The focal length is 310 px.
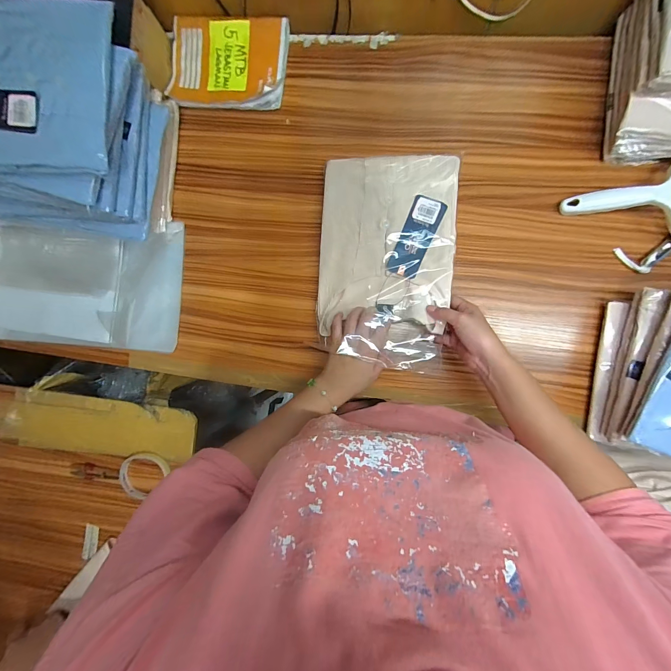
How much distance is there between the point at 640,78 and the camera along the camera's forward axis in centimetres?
38.6

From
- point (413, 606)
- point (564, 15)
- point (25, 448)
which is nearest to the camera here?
point (413, 606)

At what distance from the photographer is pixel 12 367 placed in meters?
1.01

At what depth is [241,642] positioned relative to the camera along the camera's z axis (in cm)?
14.7

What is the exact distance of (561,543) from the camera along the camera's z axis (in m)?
0.18

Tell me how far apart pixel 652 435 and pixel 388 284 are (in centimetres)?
37.9

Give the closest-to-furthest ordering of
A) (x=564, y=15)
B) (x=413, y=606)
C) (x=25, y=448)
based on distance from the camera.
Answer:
(x=413, y=606) → (x=564, y=15) → (x=25, y=448)

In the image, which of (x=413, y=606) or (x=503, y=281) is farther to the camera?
(x=503, y=281)

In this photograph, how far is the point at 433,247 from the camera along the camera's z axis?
45.4cm

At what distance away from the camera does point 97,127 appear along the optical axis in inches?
14.98

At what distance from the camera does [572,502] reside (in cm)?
21.5

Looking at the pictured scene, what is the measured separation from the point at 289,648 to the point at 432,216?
0.48m

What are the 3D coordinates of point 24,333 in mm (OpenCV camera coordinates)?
(-586, -3, 587)

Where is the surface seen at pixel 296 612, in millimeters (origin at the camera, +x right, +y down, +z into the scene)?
(-19, 138, 153)

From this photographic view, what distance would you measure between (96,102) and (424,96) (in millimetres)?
465

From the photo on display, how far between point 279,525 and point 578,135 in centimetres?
64.3

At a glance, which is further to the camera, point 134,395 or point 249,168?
point 134,395

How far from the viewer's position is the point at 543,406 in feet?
1.14

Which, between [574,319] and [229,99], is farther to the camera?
[229,99]

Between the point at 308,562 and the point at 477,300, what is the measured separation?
0.43m

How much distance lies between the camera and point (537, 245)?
0.48m

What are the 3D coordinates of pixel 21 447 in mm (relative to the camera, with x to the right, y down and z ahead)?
(-609, 217, 605)

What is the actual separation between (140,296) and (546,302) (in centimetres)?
67.3
